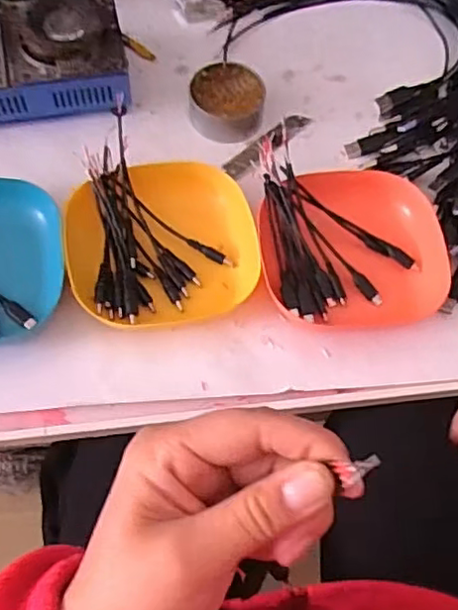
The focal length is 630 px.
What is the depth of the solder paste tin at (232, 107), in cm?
54.0
